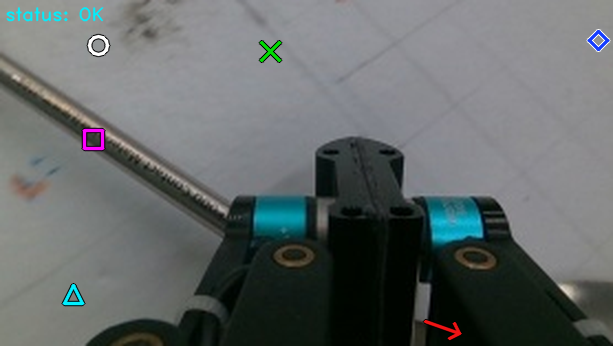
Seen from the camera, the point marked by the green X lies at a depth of 0.131 metres.
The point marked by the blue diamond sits 0.138 metres from the camera.
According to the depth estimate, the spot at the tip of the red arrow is 0.065 metres from the camera.
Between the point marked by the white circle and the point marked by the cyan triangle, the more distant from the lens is the point marked by the white circle.
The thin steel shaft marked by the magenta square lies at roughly 0.113 metres from the camera.
